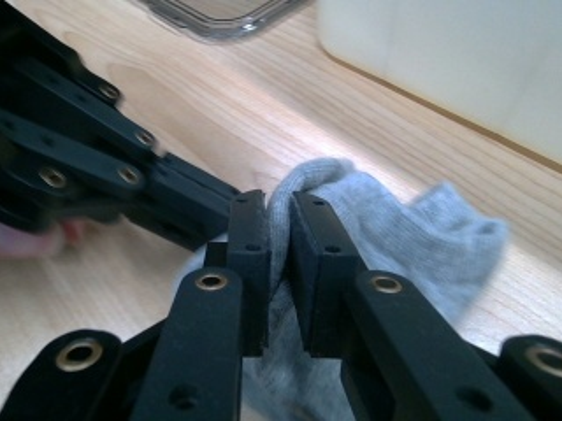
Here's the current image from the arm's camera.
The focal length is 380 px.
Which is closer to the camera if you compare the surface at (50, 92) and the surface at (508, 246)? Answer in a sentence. That's the surface at (50, 92).
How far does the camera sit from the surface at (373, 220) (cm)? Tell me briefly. 13 centimetres, roughly.
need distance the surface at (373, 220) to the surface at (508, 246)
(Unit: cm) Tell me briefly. Roughly 5 centimetres in a straight line.
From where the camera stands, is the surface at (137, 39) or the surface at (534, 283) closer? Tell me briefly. Should be the surface at (534, 283).
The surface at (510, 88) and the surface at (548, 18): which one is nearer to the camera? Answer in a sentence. The surface at (548, 18) is the nearer one.
